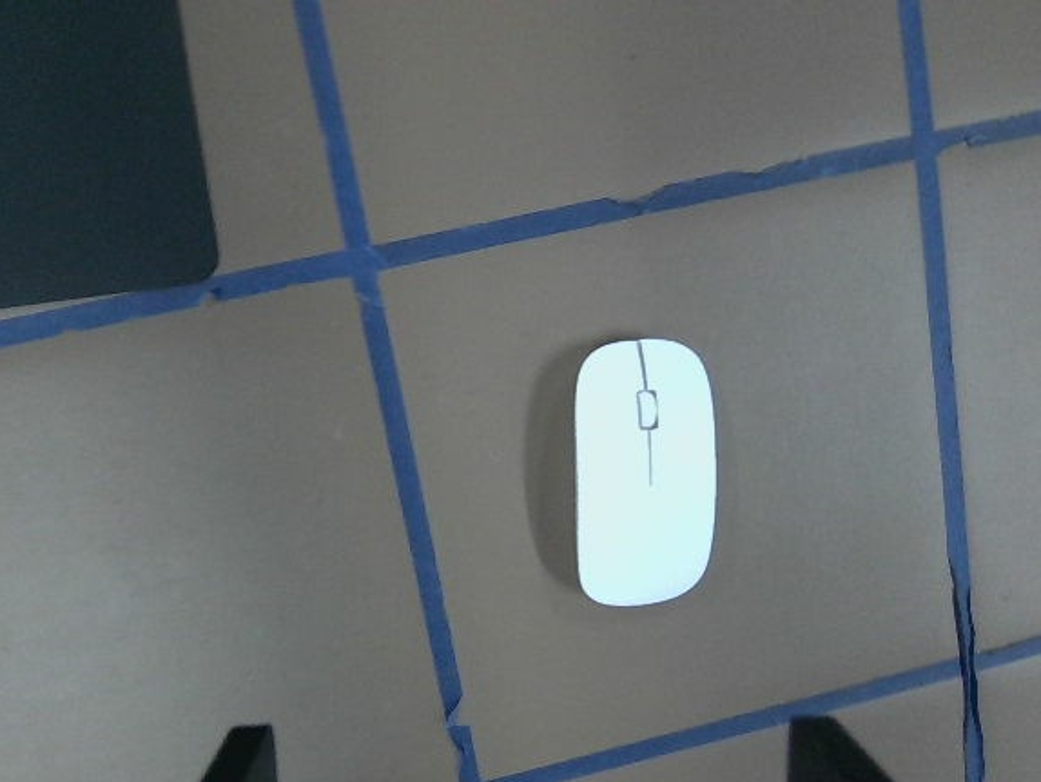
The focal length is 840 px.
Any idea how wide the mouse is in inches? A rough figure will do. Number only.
2
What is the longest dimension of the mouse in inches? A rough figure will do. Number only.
4
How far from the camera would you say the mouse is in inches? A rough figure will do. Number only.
13
